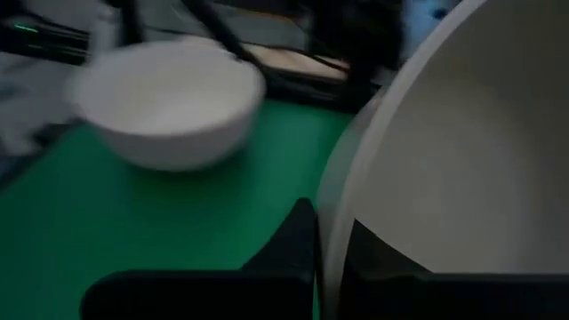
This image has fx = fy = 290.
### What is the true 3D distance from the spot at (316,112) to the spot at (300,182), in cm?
14.9 centimetres.

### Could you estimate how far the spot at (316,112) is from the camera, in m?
0.447 metres.

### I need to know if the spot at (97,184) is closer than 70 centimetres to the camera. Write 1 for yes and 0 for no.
1

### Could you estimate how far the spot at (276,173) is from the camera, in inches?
13.8 inches.

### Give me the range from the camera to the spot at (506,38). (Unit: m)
0.107 metres.

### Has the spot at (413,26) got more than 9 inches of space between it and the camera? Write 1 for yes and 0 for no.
1

